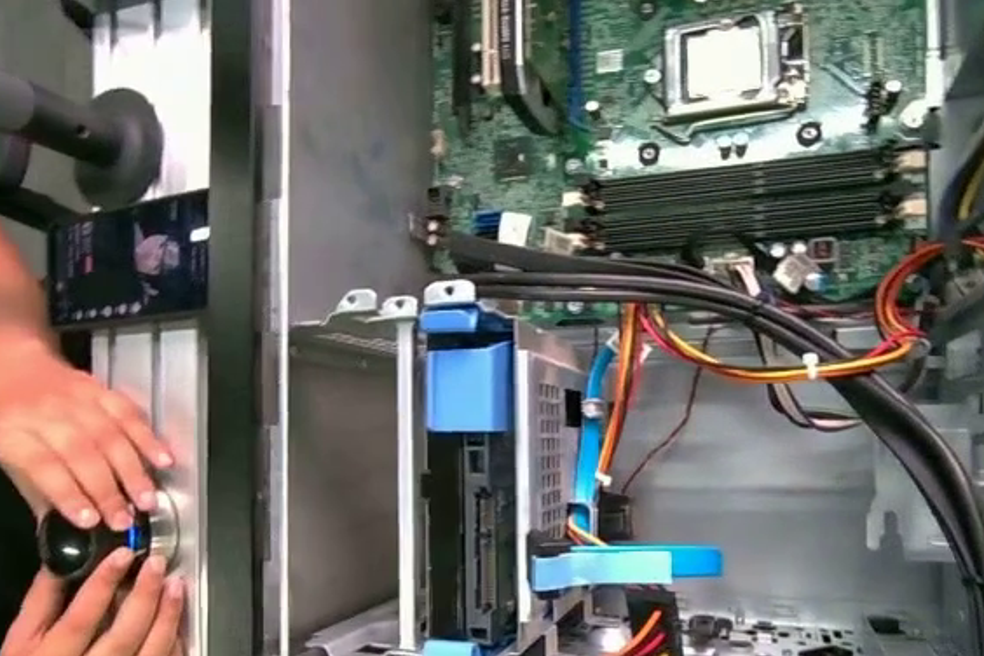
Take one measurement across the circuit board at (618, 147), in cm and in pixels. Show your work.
Real size ≈ 23.5 cm
Edges: (433, 147), (909, 147)
Size in the image = 909 − 433 = 476 px
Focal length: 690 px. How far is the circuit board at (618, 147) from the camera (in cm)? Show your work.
Distance = focal length × real size ÷ size in the image = 690 × 23.5 ÷ 476 = 34.1 cm
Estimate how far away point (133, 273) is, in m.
0.453
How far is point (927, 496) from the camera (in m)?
0.208
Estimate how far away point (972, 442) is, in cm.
25.2
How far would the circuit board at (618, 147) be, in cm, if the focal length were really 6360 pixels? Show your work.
Distance = focal length × real size ÷ size in the image = 6360 × 23.5 ÷ 476 = 314.0 cm
